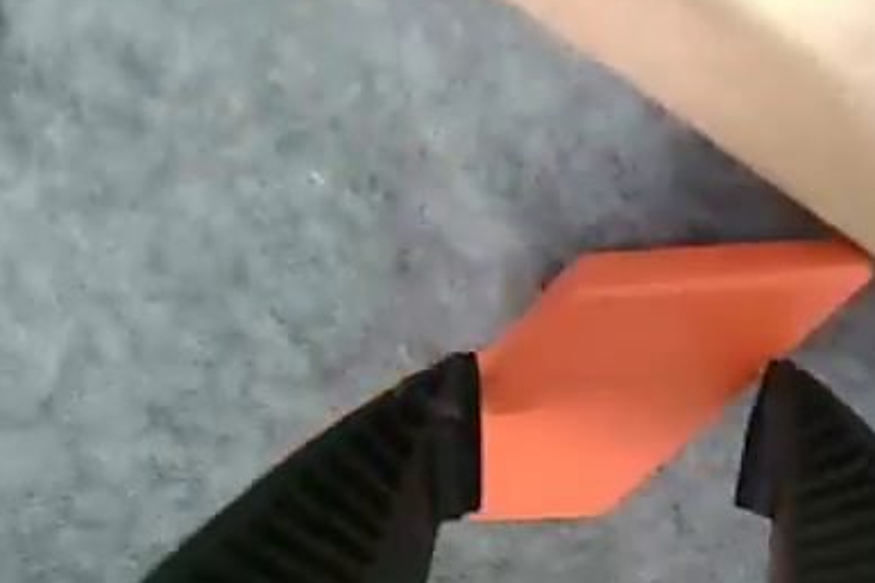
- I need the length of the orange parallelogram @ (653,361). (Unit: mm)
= 48
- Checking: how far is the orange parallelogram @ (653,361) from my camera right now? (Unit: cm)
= 12.1
